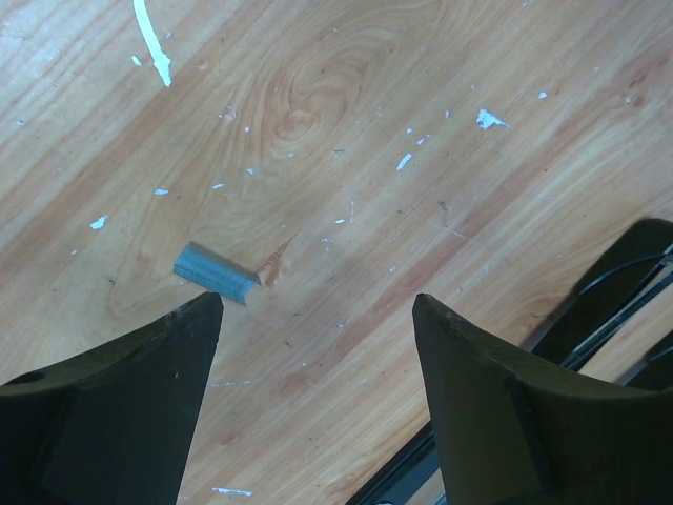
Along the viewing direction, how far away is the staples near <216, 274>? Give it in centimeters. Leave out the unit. 17.7
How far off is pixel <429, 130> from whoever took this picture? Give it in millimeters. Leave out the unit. 175
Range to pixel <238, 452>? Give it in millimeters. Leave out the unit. 235
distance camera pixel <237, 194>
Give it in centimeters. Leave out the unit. 16.4
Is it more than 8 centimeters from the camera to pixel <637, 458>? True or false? False
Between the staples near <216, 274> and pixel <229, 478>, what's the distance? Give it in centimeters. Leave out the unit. 14.3
